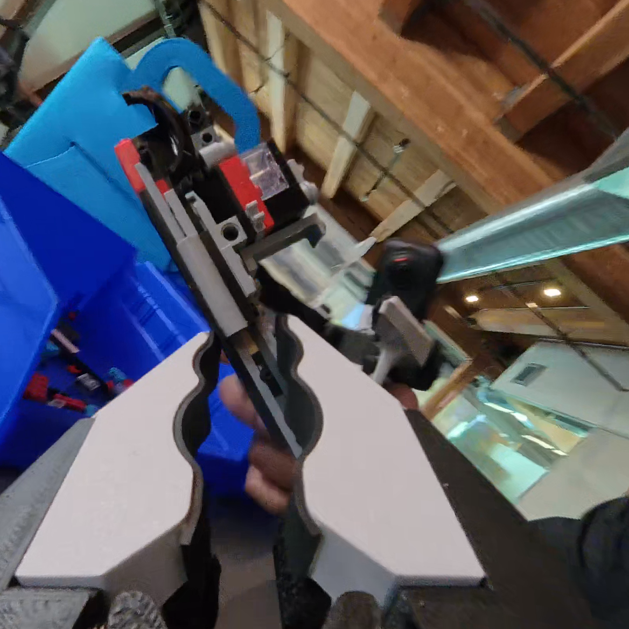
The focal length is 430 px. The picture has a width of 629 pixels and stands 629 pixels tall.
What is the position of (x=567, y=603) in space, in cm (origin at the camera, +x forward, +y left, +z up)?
(6.2, -3.5, -4.1)

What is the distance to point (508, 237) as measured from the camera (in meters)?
3.620

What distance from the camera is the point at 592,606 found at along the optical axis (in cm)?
33.8

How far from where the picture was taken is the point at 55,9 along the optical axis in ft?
14.666

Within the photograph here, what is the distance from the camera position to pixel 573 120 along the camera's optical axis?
12.655ft

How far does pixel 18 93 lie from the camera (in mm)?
3179

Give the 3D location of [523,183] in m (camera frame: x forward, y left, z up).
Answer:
(4.000, -1.588, 0.975)

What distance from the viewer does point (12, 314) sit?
191 millimetres

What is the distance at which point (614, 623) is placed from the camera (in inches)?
12.43

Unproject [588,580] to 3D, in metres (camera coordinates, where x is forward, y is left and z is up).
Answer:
(0.350, -0.207, -0.210)

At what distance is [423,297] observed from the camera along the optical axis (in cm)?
31.7

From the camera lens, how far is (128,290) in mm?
461
